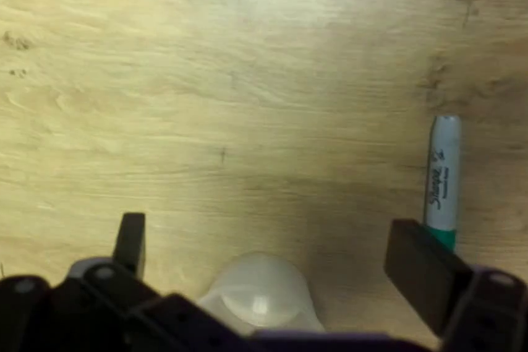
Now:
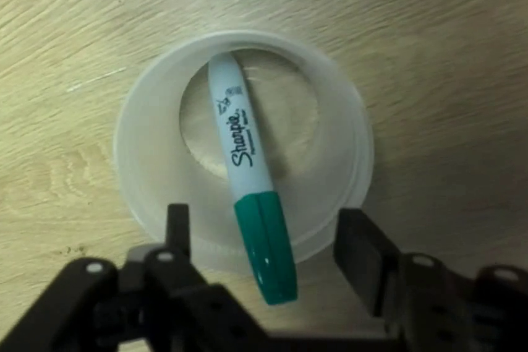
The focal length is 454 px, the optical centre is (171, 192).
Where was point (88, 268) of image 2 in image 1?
on the gripper
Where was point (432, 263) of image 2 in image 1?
on the gripper
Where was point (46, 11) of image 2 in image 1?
[163, 182]
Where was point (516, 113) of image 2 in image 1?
out of view
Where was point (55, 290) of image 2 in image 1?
on the gripper
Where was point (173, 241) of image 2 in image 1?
on the gripper
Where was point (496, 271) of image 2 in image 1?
on the gripper
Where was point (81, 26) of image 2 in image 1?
[181, 200]
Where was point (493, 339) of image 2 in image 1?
on the gripper
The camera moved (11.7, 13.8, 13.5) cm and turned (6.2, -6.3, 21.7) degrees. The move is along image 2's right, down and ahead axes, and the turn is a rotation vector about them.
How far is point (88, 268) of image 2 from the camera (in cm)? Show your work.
Same point in image 1: it moves with the camera, so can't triangulate
Depth by eye ~ 11.4 cm
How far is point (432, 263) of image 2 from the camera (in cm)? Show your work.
Same point in image 1: it moves with the camera, so can't triangulate
Depth by eye ~ 12.2 cm
